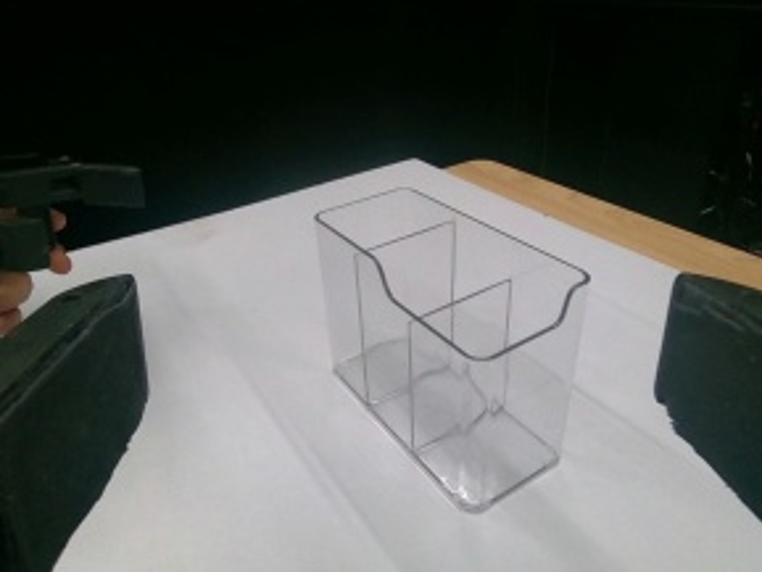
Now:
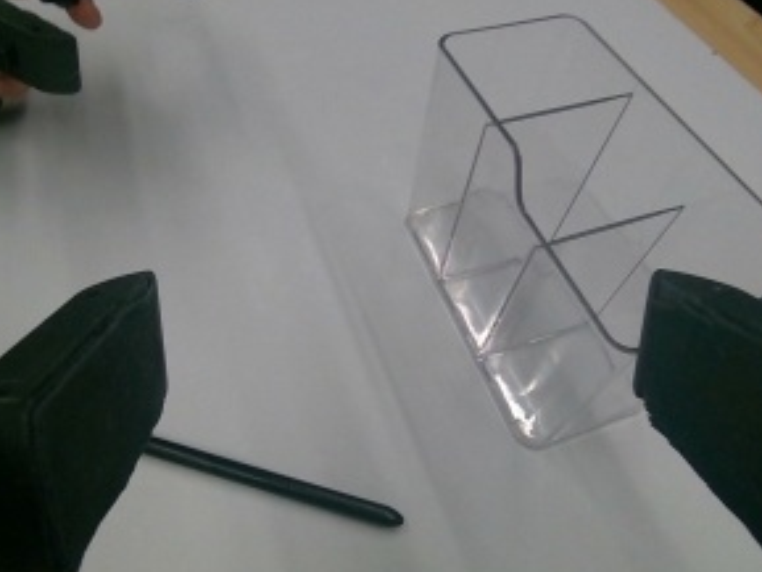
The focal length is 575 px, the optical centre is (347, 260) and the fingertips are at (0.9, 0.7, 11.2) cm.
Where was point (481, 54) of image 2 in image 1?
[347, 219]
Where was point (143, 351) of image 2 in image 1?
[121, 358]
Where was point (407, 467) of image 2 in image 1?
[368, 552]
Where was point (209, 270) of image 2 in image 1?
[173, 439]
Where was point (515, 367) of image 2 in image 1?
[445, 453]
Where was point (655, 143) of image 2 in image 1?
[479, 246]
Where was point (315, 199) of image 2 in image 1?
[255, 372]
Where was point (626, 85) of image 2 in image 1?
[448, 216]
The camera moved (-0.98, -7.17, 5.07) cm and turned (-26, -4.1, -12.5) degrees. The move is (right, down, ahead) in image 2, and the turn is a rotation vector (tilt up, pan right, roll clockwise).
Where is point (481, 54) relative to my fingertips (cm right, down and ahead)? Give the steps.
Same point in image 1: (347, 219)
Lens distortion: small
Corrected for the turn = (347, 219) rotated by (26, 4.1, 12.5) degrees = (434, -65)
Parallax in y = -65 − 54 = -119 px
Pixels from centre = -65 − 260 = -325 px
Depth = (focal length × move down − pixels from centre × move ahead) ÷ parallax = (575 × (-7.17) − (-325) × 5.07) ÷ (-119) = (-4122.75 − (-1647.75)) ÷ (-119) = -2475 ÷ (-119) = 20.8 cm
Right of the camera = (x − centre x) × depth ÷ focal length = (481 − 347) × 20.8 ÷ 575 = 4.8 cm
Down from the camera = (y − centre y) × depth ÷ focal length = (54 − 260) × 20.8 ÷ 575 = -7.5 cm
From the fingertips = (right, down, depth) − fingertips = (4.8, -7.5, 20.8) − (0.9, 0.7, 11.2) = (3.9, -8.2, 9.6) cm
Between the fingers? no
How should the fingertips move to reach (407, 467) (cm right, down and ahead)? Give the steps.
Same point in image 1: (368, 552)
Lens distortion: small
Corrected for the turn = (368, 552) rotated by (26, 4.1, 12.5) degrees = (375, 273)
Parallax in y = 273 − 467 = -194 px
Pixels from centre = 273 − 260 = 13 px
Depth = (focal length × move down − pixels from centre × move ahead) ÷ parallax = (575 × (-7.17) − 13 × 5.07) ÷ (-194) = (-4122.75 − 65.91) ÷ (-194) = -4188.66 ÷ (-194) = 21.6 cm
Right of the camera = (x − centre x) × depth ÷ focal length = (407 − 347) × 21.6 ÷ 575 = 2.3 cm
Down from the camera = (y − centre y) × depth ÷ focal length = (467 − 260) × 21.6 ÷ 575 = 7.8 cm
From the fingertips = (right, down, depth) − fingertips = (2.3, 7.8, 21.6) − (0.9, 0.7, 11.2) = (1.4, 7.1, 10.4) cm
Between the fingers? no
